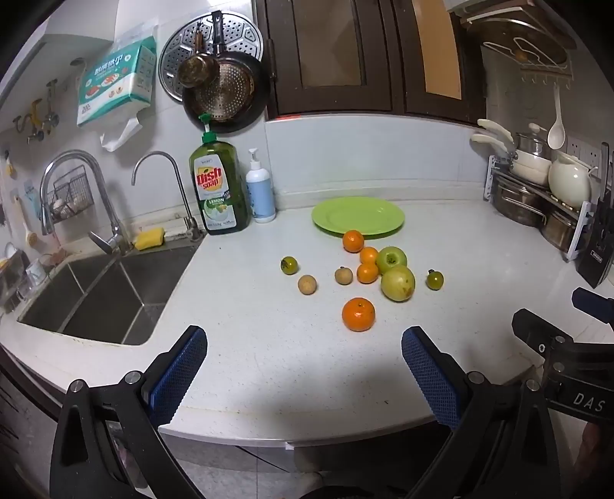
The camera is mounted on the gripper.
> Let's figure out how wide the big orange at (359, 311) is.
4.1 cm
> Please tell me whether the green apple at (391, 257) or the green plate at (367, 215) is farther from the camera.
The green plate
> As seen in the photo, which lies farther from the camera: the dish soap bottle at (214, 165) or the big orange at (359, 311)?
The dish soap bottle
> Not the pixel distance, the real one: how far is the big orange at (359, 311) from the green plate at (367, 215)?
34.6 cm
